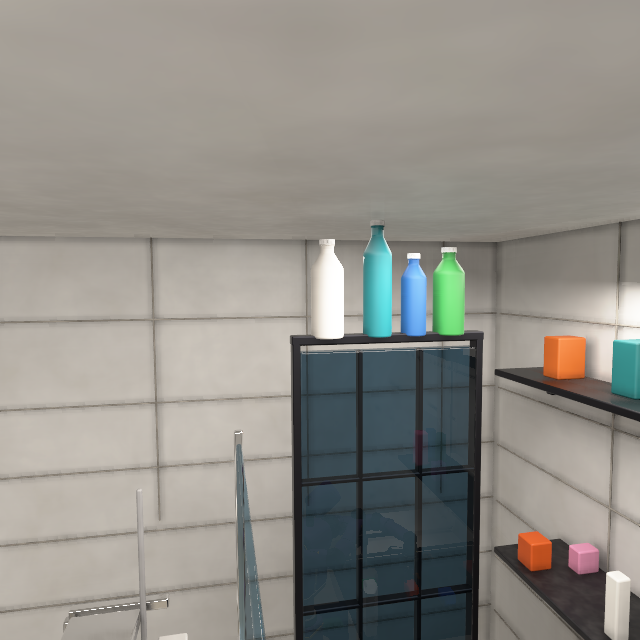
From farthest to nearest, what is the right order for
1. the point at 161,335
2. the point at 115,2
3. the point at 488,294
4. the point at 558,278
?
the point at 488,294 → the point at 161,335 → the point at 558,278 → the point at 115,2

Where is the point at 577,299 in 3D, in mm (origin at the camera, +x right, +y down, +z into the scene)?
(1032, -82, 1944)

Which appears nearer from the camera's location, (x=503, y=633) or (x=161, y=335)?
(x=161, y=335)

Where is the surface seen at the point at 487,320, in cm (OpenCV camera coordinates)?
(87.0, 0.3, 252.1)

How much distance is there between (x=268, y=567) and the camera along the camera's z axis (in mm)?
2376

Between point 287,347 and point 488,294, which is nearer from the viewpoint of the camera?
point 287,347

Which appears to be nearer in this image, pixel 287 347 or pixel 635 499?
pixel 635 499

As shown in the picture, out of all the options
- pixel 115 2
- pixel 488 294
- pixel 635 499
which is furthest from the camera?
pixel 488 294

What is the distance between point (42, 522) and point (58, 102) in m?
2.163

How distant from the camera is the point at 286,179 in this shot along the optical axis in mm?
1005

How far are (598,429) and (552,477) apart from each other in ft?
1.251

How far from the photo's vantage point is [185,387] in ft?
7.349

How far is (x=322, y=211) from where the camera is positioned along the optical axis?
56.63 inches

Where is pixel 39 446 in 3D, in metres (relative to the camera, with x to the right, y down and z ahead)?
(-1.233, 0.556, 2.133)

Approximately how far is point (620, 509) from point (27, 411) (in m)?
2.405

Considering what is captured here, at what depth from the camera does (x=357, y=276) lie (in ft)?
7.765

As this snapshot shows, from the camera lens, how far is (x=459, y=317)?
5.002 feet

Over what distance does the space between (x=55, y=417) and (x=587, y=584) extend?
223.1 centimetres

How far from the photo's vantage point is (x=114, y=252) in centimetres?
214.0

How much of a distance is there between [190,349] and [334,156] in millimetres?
1590

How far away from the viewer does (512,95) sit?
0.567 m

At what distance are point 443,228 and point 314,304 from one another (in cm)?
72.8

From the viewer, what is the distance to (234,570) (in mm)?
2343
